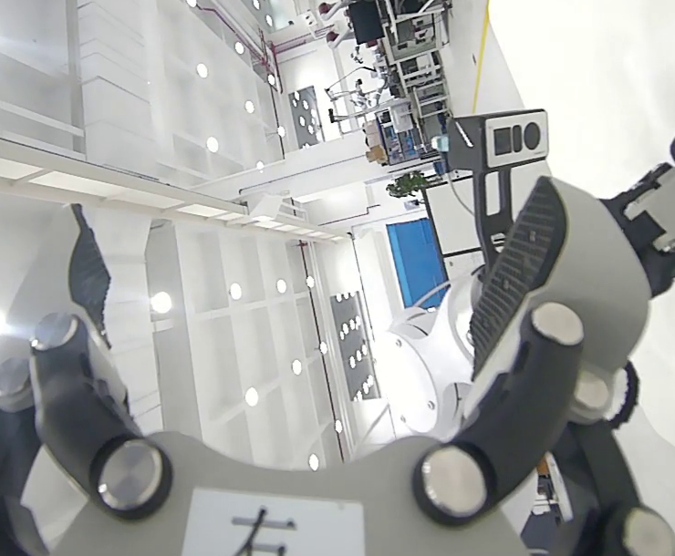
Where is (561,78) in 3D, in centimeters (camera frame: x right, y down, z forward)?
(24.1, -21.0, 46.2)

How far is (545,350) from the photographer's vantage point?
0.266ft

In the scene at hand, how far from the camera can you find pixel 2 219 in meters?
2.735

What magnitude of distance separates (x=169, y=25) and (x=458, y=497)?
18.003ft

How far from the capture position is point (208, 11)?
16.867 ft

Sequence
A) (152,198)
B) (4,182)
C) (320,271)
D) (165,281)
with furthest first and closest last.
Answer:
(320,271) > (165,281) > (152,198) > (4,182)

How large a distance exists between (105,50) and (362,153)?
288.9 centimetres

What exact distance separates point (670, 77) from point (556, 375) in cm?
30.8

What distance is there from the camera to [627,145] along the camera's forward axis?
1.253 feet

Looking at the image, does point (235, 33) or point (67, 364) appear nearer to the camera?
point (67, 364)

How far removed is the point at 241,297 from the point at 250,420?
54.18 inches

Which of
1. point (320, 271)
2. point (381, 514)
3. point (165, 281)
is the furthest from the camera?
point (320, 271)

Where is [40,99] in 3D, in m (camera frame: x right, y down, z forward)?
(-2.319, -1.355, 2.935)

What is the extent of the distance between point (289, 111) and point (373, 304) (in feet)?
9.923

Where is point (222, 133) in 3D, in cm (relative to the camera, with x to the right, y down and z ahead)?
(-146.8, -186.7, 538.6)

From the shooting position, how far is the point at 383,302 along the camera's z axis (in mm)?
6336

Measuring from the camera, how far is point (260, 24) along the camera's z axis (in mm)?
5828

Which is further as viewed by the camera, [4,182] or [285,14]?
[285,14]

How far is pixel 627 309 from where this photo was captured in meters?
0.089

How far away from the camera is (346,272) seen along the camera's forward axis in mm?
6560

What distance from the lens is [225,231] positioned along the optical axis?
5.202m

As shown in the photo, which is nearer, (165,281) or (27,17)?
(27,17)
